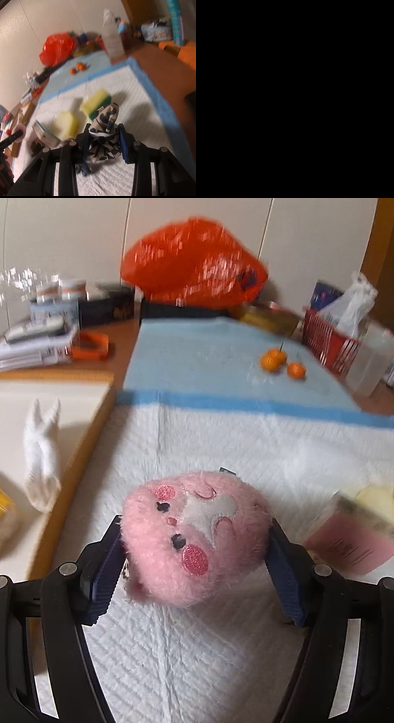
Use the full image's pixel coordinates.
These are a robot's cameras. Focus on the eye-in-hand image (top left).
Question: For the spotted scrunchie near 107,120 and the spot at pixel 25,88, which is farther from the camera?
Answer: spot at pixel 25,88

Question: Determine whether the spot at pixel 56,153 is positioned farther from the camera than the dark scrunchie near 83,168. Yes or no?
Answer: No.

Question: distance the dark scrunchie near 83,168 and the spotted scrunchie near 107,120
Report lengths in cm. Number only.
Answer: 9.3

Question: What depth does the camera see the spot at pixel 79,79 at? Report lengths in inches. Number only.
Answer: 13.7

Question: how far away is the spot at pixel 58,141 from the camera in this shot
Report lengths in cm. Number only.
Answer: 18.8

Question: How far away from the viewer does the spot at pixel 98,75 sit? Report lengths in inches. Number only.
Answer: 12.2

